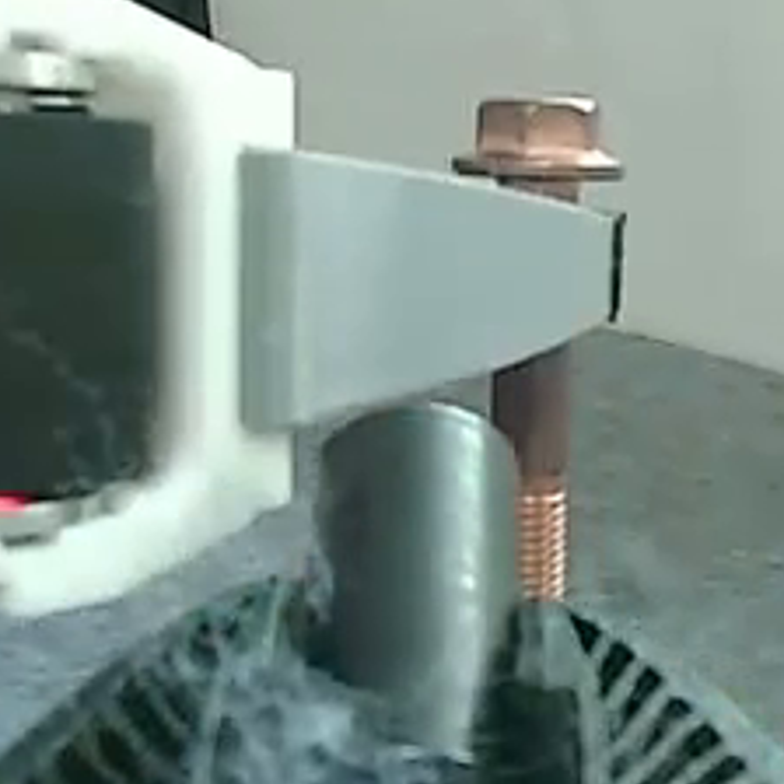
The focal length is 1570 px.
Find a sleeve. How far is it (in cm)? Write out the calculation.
Position in the image: (414, 603)
Edge pixels: (330, 579), (516, 579)
Apparent size = 516 - 330 = 186 px
Physical size ≈ 1.4 cm
Distance = focal length × physical size / apparent size = 1570 × 1.4 / 186 = 11.8 cm
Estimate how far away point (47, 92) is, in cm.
11.4
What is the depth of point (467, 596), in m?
0.114
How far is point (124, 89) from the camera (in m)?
0.118
